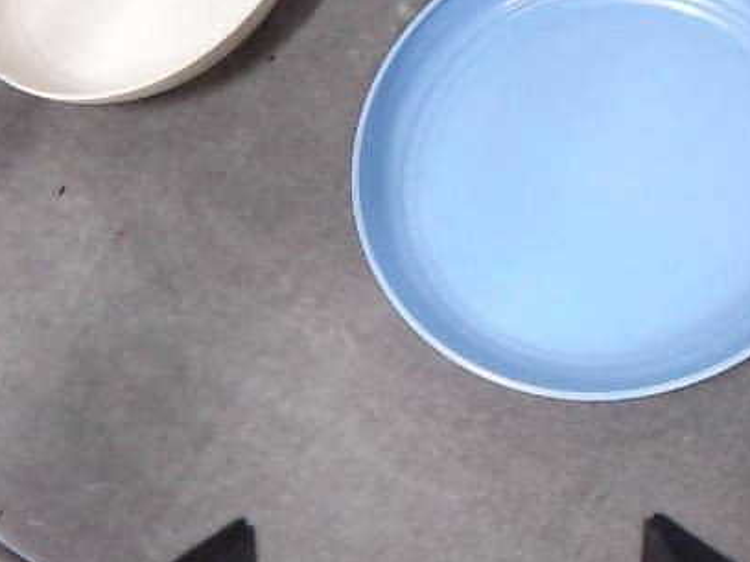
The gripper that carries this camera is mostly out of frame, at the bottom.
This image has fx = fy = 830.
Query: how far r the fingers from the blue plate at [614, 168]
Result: Approx. 25 cm.
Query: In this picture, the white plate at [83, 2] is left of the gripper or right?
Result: Left.
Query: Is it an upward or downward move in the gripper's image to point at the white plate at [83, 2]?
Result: Up.
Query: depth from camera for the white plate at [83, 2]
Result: Approx. 42 cm.
